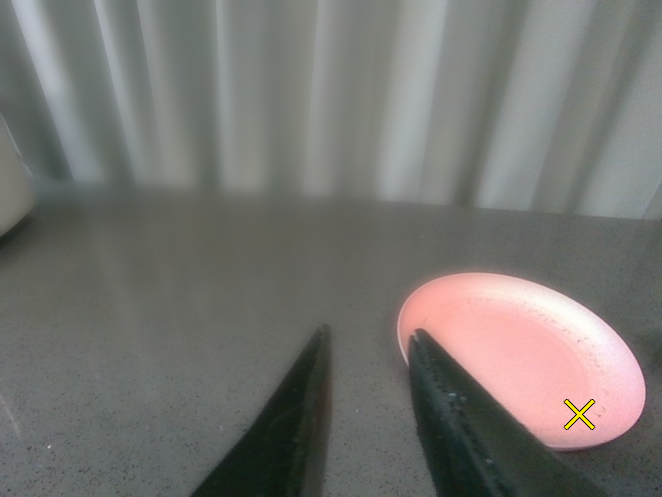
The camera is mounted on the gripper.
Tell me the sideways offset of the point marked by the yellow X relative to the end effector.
right: 21.2 centimeters
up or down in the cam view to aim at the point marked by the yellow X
down
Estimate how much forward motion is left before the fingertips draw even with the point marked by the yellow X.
approx. 16.5 centimeters
